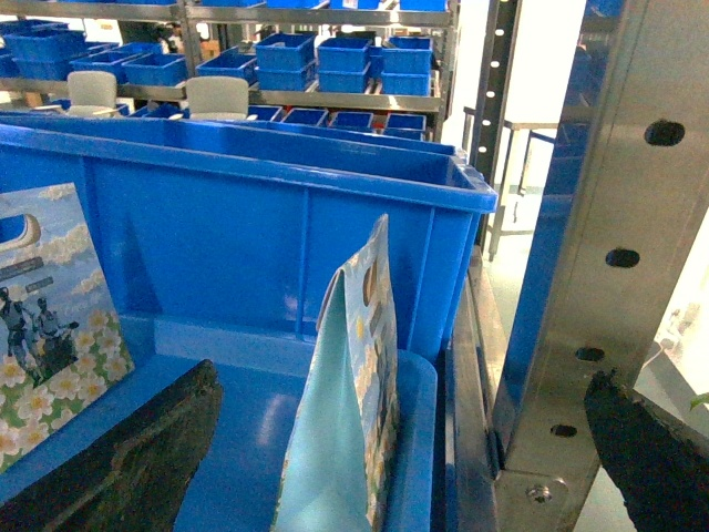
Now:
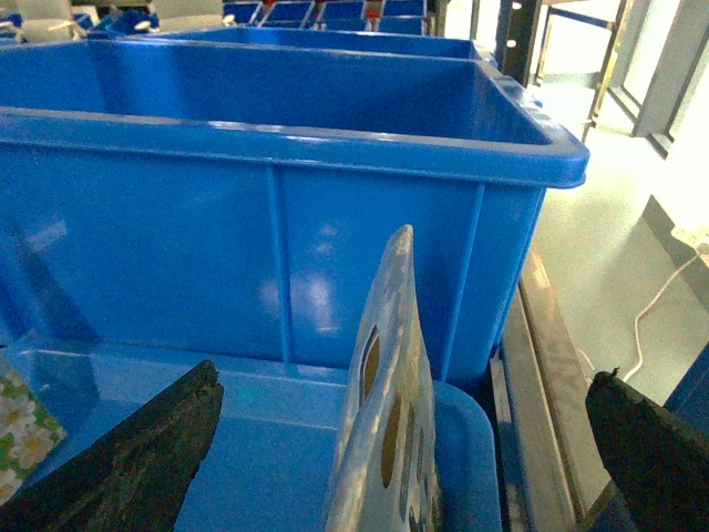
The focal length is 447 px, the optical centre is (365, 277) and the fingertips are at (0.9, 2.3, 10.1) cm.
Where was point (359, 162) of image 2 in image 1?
[360, 189]
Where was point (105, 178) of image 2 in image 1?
[187, 192]
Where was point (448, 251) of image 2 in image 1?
[413, 252]
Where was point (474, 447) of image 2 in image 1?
[423, 384]
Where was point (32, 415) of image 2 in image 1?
[118, 346]
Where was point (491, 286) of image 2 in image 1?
[441, 279]
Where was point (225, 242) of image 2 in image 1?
[267, 241]
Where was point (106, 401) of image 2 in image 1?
[159, 355]
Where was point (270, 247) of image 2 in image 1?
[298, 247]
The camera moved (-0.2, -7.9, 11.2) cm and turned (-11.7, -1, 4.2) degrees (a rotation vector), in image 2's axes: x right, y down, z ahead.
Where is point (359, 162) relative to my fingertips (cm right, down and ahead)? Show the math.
In image 1: (360, 189)
Lens distortion: small
Corrected for the turn = (360, 189) rotated by (11.7, 1, -4.2) degrees = (357, 89)
Shift in y = 89 - 162 = -73 px
Pixels from centre = 89 - 277 = -188 px
Depth = (focal length · move down - pixels from centre · move ahead) / shift = (447 · (-7.9) - (-188) · 11.2) / (-73) = (-3531.3 - (-2105.6)) / (-73) = -1425.7 / (-73) = 19.5 cm
Right of the camera = (x - centre x) · depth / focal length = (359 - 365) · 19.5 / 447 = -0.3 cm
Down from the camera = (y - centre y) · depth / focal length = (162 - 277) · 19.5 / 447 = -5.0 cm
Offset = (right, down, depth) - fingertips = (-0.3, -5.0, 19.5) - (0.9, 2.3, 10.1) = (-1.2, -7.3, 9.4) cm
Between the fingers? no
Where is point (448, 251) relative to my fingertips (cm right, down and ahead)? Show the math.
In image 1: (413, 252)
Lens distortion: small
Corrected for the turn = (413, 252) rotated by (11.7, 1, -4.2) degrees = (417, 154)
Shift in y = 154 - 251 = -97 px
Pixels from centre = 154 - 277 = -123 px
Depth = (focal length · move down - pixels from centre · move ahead) / shift = (447 · (-7.9) - (-123) · 11.2) / (-97) = (-3531.3 - (-1377.6)) / (-97) = -2153.7 / (-97) = 22.2 cm
Right of the camera = (x - centre x) · depth / focal length = (448 - 365) · 22.2 / 447 = 4.1 cm
Down from the camera = (y - centre y) · depth / focal length = (251 - 277) · 22.2 / 447 = -1.3 cm
Offset = (right, down, depth) - fingertips = (4.1, -1.3, 22.2) - (0.9, 2.3, 10.1) = (3.2, -3.6, 12.1) cm
Between the fingers? no
